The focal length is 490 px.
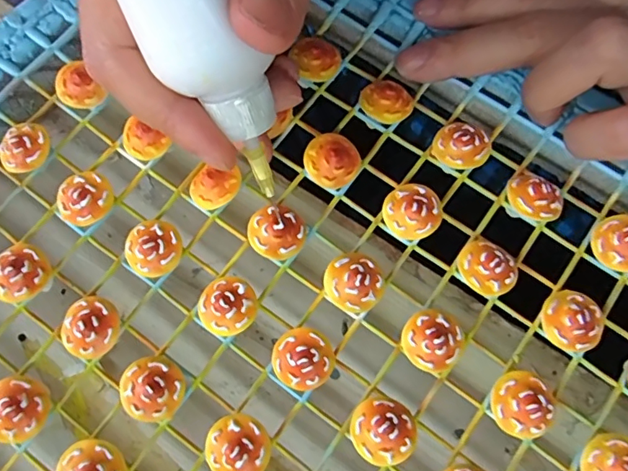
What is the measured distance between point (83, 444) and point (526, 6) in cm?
21.0

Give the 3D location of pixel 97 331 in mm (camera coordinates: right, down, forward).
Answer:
(-70, 31, 154)

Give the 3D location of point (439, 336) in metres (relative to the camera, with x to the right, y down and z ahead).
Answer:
(0.039, 0.032, 0.157)

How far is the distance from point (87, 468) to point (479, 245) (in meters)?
0.143

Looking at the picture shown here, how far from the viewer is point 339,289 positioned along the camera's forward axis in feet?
0.538

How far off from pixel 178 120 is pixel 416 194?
8.6 centimetres

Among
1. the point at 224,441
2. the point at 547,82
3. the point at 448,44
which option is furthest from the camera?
the point at 448,44

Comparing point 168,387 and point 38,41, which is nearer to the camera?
point 168,387

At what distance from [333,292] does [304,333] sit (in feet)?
0.054

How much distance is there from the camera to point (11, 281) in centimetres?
15.6

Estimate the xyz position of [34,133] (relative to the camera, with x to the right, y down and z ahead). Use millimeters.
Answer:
(-102, -37, 176)

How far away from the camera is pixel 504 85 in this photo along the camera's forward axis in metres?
0.198

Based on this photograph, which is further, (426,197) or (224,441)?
(426,197)

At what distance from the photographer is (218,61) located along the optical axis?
118 mm

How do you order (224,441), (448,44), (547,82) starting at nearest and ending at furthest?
(224,441) → (547,82) → (448,44)

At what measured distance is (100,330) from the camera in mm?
155

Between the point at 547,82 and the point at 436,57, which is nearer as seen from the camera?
the point at 547,82

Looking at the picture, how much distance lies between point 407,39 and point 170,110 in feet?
0.369

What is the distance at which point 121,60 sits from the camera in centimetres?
12.5

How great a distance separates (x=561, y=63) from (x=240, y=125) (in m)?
0.103

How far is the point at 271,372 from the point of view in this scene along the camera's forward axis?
16.1 centimetres

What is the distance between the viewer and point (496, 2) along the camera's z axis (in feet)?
0.616

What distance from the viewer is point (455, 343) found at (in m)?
0.160
